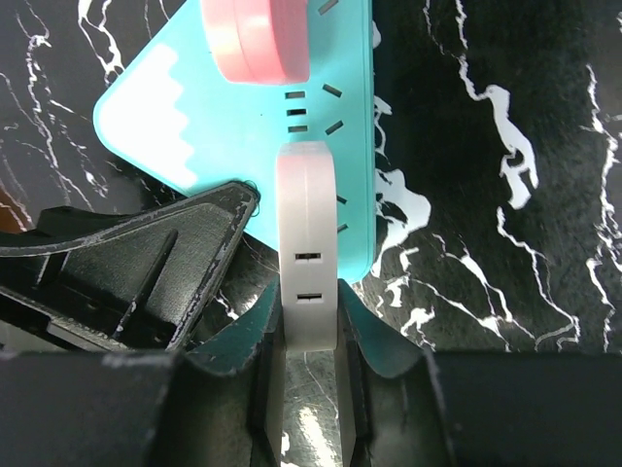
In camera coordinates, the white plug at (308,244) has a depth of 11.1cm.
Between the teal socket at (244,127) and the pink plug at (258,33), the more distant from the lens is the teal socket.
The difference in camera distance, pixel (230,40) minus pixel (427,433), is 5.3cm.
